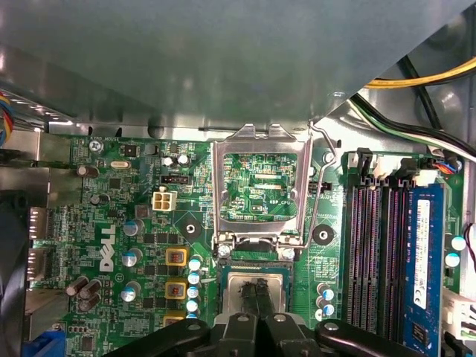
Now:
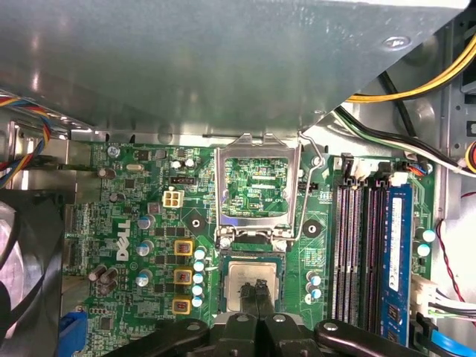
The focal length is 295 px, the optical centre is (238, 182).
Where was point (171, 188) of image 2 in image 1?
[162, 188]
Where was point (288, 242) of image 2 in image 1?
[296, 250]
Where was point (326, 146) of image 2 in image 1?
[338, 141]
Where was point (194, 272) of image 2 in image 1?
[188, 285]
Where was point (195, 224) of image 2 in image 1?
[189, 229]
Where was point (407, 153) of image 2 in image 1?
[432, 148]
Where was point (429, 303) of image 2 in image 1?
[462, 323]
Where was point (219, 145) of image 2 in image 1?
[217, 139]
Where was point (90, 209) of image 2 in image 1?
[69, 212]
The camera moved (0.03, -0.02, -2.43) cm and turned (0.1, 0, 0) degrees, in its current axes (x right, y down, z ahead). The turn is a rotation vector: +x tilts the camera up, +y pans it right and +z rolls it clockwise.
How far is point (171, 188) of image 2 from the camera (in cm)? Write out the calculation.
Same point in image 1: (162, 188)
Lens distortion: small
Without the rotation = (162, 188) rotated by (-0.1, 0, 0) degrees = (162, 189)
Parallax in x = 162 - 171 = -9 px, too small to triangulate
Estimated depth ~ 18.6 cm
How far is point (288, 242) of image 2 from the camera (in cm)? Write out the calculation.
Same point in image 1: (296, 250)
Lens distortion: small
Without the rotation = (296, 250) rotated by (-0.1, 0, 0) degrees = (296, 251)
Parallax in y = 251 - 242 = 9 px, too small to triangulate
Estimated depth ~ 18.9 cm
